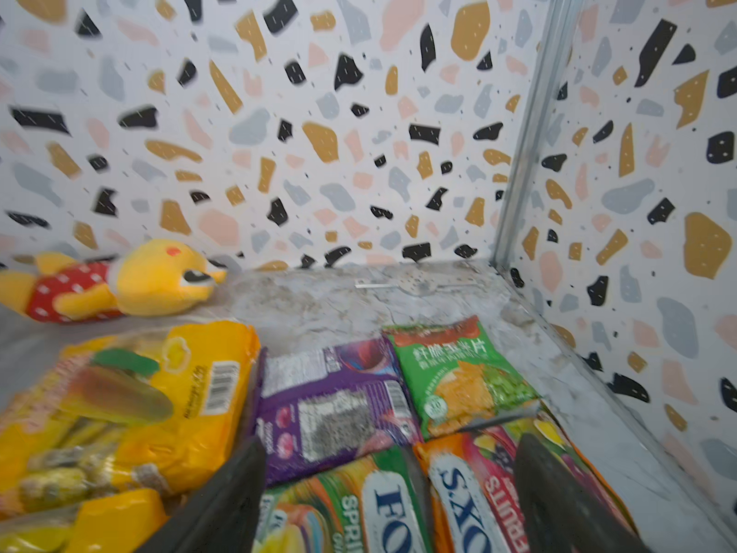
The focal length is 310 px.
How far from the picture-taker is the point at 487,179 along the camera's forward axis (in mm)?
530

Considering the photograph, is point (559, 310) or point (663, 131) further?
point (559, 310)

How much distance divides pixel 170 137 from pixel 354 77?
264 millimetres

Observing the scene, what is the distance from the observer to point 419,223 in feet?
1.816

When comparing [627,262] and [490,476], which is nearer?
[490,476]

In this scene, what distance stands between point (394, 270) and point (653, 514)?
0.397 metres

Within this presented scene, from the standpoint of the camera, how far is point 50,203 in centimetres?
46.3

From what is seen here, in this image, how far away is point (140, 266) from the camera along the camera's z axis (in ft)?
1.208

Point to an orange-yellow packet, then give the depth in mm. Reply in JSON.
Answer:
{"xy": [113, 402], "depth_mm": 251}

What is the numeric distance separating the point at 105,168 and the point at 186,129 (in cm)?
12.3

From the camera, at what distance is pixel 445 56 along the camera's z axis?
0.433 metres

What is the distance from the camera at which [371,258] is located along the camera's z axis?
0.573m

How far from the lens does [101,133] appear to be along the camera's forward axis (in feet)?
1.411

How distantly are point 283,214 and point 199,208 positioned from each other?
121mm

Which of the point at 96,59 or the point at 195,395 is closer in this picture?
the point at 195,395

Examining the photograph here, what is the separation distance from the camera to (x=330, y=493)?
8.47 inches

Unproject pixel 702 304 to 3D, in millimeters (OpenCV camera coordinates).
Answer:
(336, 27, 284)

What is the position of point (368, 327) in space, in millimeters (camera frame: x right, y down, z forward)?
(1, 63, 409)
